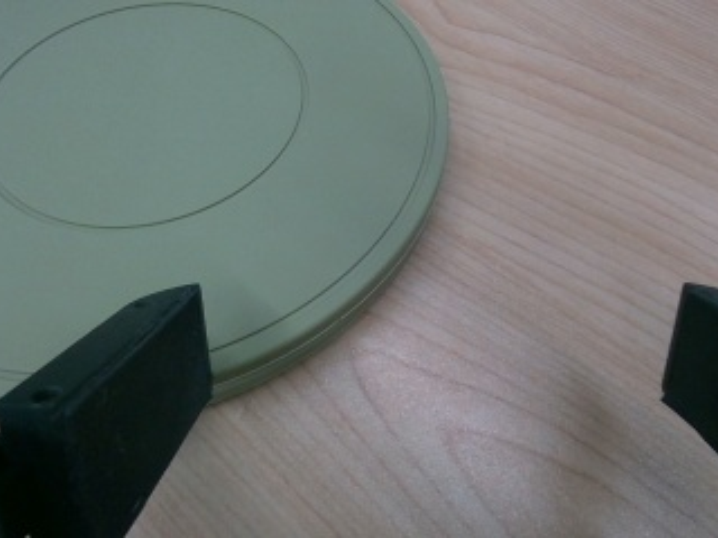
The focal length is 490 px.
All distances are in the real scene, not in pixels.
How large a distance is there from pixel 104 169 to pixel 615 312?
12.5 centimetres

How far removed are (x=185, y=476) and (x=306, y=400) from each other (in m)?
0.03

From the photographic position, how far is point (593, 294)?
0.12 meters

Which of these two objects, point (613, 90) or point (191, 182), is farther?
point (613, 90)

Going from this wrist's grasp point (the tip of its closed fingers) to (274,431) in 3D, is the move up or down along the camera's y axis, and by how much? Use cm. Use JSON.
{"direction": "down", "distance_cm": 2.9}

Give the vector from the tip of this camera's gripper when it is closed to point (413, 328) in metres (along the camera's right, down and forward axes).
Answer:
(-0.003, 0.008, 0.008)

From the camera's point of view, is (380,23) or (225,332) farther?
(380,23)

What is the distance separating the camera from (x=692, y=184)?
13.8 centimetres

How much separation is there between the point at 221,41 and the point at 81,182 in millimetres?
56

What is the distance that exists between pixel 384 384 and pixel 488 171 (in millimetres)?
70

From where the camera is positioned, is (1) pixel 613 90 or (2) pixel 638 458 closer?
(2) pixel 638 458

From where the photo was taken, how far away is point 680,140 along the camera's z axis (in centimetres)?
14.6

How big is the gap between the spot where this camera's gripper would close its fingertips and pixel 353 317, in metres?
0.02

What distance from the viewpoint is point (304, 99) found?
0.12 meters

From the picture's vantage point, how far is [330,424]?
10.9 cm

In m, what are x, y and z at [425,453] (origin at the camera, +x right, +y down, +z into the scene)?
(0.015, 0.040, 0.106)

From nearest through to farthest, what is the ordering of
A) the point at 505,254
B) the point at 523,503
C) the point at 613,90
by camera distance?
the point at 523,503
the point at 505,254
the point at 613,90

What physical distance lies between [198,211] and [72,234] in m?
0.03

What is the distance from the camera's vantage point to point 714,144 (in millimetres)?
145

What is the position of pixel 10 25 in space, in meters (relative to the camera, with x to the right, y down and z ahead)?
(-0.094, -0.066, 0.139)

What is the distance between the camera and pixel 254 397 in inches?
4.41

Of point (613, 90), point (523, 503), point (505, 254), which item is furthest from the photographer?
point (613, 90)

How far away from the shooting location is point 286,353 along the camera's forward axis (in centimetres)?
11.1

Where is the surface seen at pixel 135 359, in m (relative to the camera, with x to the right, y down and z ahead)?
(-0.028, 0.012, 0.065)

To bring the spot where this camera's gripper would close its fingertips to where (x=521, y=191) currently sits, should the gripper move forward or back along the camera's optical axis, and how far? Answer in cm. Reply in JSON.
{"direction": "forward", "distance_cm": 2.6}

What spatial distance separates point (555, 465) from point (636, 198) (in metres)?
0.08

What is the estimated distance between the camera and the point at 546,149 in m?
0.14
